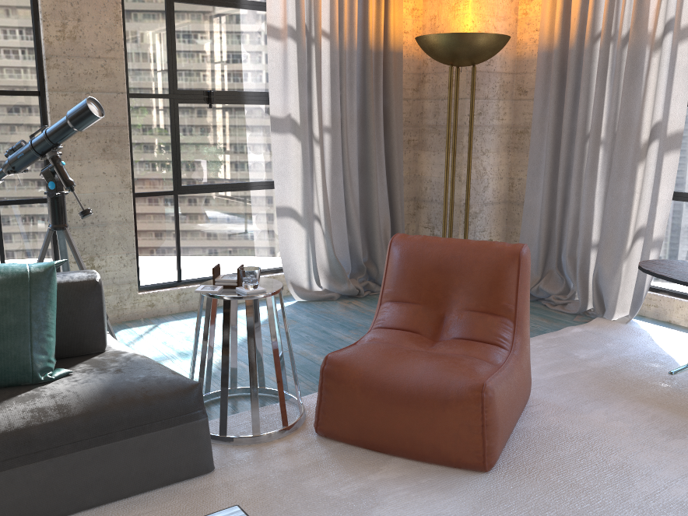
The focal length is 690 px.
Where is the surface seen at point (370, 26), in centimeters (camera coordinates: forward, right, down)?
(495, 19, -165)

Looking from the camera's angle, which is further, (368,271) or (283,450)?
(368,271)

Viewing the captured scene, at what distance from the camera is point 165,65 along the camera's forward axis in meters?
4.43

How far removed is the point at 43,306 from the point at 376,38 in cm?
341

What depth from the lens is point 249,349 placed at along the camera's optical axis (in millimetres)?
2799

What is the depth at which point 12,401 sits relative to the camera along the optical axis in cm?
227

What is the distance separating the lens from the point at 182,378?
8.44 ft

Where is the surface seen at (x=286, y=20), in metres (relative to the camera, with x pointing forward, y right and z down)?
(4.66, -0.39, -1.59)

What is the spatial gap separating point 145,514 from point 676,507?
5.98 feet

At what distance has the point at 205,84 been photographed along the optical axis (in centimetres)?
461

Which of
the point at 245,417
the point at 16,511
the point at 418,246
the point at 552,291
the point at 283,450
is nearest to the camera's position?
the point at 16,511

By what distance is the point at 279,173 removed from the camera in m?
4.83

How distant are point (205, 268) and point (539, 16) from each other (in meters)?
3.08

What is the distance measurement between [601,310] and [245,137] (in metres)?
2.69

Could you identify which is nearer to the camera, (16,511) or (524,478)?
(16,511)

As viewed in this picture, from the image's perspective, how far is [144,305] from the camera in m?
4.54

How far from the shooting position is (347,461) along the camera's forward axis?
8.78ft

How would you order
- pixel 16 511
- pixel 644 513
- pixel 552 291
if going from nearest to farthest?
1. pixel 16 511
2. pixel 644 513
3. pixel 552 291

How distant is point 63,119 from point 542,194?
325cm

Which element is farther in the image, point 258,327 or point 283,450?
point 258,327

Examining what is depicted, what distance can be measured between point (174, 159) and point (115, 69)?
0.67 m

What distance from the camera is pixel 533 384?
136 inches

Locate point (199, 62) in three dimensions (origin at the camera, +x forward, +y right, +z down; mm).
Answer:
(4556, -951, -1286)
